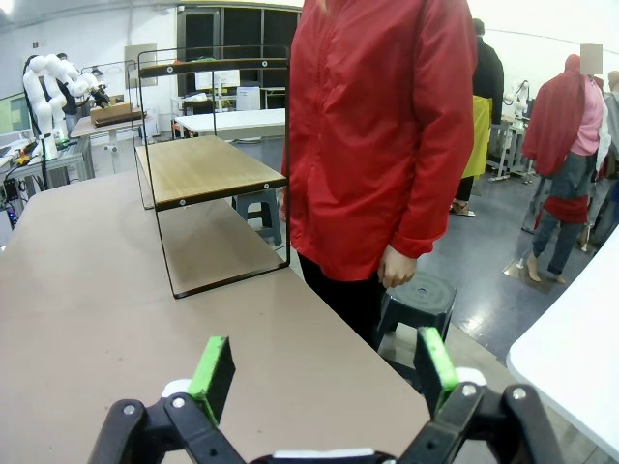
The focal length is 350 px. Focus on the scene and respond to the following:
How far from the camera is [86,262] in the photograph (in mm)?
589

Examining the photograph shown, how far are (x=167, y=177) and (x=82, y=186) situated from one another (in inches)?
27.19

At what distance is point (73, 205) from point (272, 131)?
1.342 meters

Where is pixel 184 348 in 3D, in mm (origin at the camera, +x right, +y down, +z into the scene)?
(-167, 141, 426)

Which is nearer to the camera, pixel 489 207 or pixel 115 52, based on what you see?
pixel 489 207

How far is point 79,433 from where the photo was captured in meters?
0.286

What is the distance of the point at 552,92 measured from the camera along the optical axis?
5.226ft

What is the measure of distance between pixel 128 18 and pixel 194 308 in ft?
21.300

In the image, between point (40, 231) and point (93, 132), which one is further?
point (93, 132)

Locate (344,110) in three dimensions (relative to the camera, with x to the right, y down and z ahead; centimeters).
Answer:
(6.0, -22.8, 57.1)

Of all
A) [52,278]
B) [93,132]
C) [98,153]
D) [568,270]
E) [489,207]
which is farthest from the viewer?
[98,153]

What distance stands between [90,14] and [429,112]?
21.367 feet

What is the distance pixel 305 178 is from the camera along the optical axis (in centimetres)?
71.3

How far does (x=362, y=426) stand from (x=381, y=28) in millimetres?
579

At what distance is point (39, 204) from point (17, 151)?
6.086 ft

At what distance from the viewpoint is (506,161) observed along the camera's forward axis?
4.488 meters

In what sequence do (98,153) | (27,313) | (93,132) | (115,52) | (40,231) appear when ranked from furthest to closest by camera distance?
1. (115,52)
2. (98,153)
3. (93,132)
4. (40,231)
5. (27,313)

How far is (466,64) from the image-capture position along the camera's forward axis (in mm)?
472

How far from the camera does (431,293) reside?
127.8cm

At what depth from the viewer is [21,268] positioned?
0.553m

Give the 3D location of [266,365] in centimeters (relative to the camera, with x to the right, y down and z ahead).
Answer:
(-5.4, 15.4, 41.1)

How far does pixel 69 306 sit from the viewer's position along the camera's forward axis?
1.551ft

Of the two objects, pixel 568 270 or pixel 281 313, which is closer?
pixel 281 313
